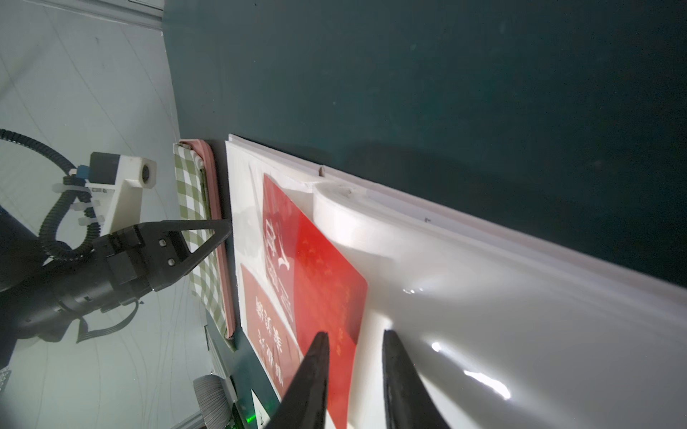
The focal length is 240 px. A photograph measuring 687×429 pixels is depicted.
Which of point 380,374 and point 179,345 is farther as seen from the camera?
point 179,345

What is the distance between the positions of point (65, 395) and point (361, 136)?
35.85 inches

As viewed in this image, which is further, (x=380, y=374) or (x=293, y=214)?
(x=293, y=214)

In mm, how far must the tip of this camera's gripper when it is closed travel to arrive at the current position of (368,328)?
14

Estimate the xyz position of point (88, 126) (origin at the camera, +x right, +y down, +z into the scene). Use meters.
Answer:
(-0.505, -0.154, 0.471)

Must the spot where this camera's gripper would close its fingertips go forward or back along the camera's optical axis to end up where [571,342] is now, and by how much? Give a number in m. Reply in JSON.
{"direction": "back", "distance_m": 0.035}

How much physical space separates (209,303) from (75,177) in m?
0.319

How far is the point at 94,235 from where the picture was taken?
22.3 cm

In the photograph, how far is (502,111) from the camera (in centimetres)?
7.4

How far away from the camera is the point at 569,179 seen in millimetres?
65

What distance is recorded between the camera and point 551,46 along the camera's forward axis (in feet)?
0.209

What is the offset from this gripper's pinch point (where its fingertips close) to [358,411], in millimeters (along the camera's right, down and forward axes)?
(5, 44, 26)

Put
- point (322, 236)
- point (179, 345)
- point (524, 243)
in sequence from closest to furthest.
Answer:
1. point (524, 243)
2. point (322, 236)
3. point (179, 345)

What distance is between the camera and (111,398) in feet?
2.045

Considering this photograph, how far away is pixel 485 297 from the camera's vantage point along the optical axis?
0.070 m

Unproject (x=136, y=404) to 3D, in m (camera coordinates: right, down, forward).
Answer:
(-0.581, 0.498, 0.665)

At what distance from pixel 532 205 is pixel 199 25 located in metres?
0.393

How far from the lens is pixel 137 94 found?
0.504 metres

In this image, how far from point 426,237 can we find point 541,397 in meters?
0.049

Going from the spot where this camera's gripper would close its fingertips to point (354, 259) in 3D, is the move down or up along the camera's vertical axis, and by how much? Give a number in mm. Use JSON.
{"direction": "up", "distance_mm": 31}

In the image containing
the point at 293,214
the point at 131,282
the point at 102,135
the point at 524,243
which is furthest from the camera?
the point at 102,135

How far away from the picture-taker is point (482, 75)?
0.077 meters

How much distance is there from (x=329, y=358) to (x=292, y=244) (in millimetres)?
77

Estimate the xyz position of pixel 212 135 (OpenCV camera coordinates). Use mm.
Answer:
(-183, -96, 327)

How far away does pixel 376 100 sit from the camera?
10.9 centimetres

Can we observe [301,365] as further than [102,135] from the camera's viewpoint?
No

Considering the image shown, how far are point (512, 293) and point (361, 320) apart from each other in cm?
6.2
